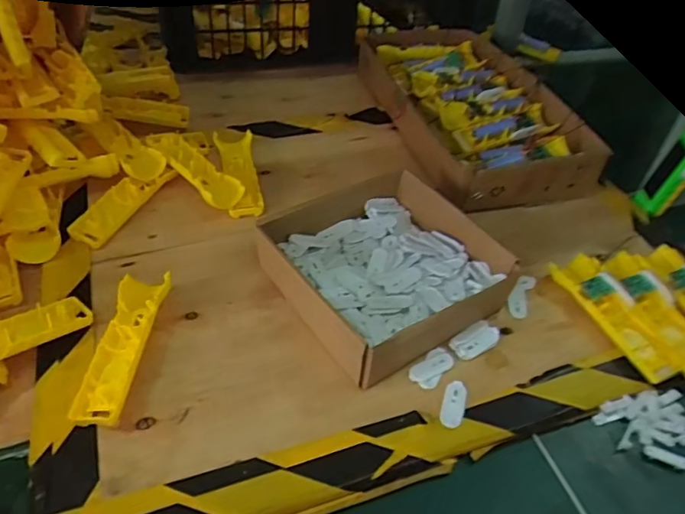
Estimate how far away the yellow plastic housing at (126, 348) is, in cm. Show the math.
Edges: (167, 271), (107, 426)
True span ≈ 15.6 cm
Apparent span = √((167 − 107)² + (426 − 271)²) = 166 px
Focal length ≈ 530 px
Distance from the camera = focal length × true span / apparent span = 530 × 15.6 / 166 = 49.8 cm
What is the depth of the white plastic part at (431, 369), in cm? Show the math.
Edges: (408, 376), (453, 358)
True span ≈ 4.8 cm
Apparent span = √((453 − 408)² + (376 − 358)²) = 48 px
Distance from the camera = focal length × true span / apparent span = 530 × 4.8 / 48 = 53.0 cm
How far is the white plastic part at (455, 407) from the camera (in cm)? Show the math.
Edges: (458, 380), (449, 428)
True span ≈ 4.5 cm
Apparent span = √((458 − 449)² + (428 − 380)²) = 49 px
Distance from the camera = focal length × true span / apparent span = 530 × 4.5 / 49 = 48.7 cm
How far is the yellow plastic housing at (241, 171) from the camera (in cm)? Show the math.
Edges: (244, 132), (258, 216)
True span ≈ 11.2 cm
Apparent span = √((258 − 244)² + (216 − 132)²) = 85 px
Distance from the camera = focal length × true span / apparent span = 530 × 11.2 / 85 = 69.8 cm
